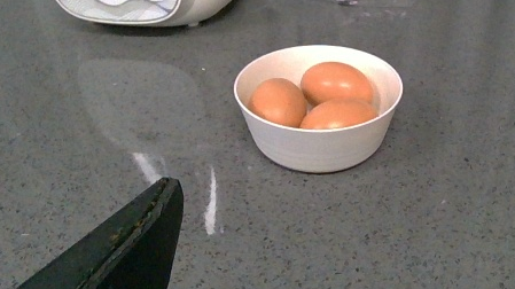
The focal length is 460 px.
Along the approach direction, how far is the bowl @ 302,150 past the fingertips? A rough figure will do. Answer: Roughly 16 centimetres.
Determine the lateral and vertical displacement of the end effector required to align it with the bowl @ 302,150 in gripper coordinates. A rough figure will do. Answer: Left: 2 centimetres; down: 11 centimetres.
